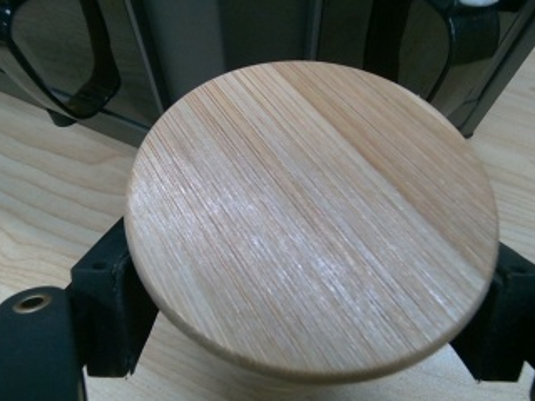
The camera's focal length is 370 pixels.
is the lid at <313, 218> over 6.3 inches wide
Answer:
No.
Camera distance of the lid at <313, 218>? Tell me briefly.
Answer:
The camera sees the lid at <313, 218> at a depth of 0.066 metres.
